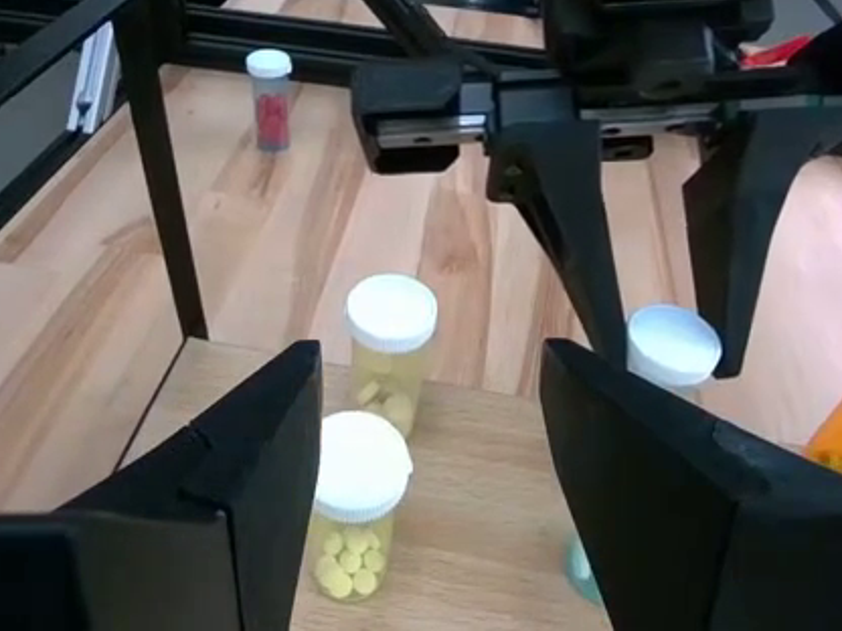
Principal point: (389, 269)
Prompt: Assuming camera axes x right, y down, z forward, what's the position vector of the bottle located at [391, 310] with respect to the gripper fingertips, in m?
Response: (-0.008, -0.004, 0.081)

